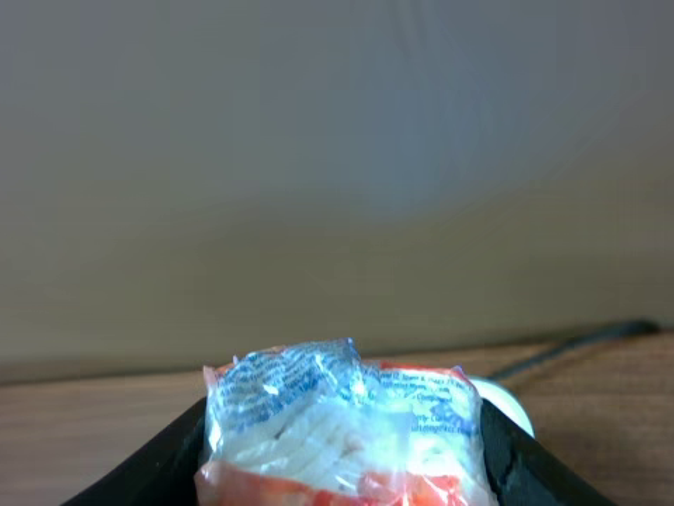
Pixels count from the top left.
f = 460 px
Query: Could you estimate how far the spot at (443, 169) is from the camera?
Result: about 19.7 centimeters
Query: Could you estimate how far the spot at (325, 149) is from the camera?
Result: about 19.8 centimeters
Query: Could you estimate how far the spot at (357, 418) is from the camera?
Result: about 7.5 centimeters
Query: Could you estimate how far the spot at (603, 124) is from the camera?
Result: about 17.1 centimeters
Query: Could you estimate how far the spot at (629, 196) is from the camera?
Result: about 19.4 centimeters
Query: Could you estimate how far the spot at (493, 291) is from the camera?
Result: about 25.7 centimeters
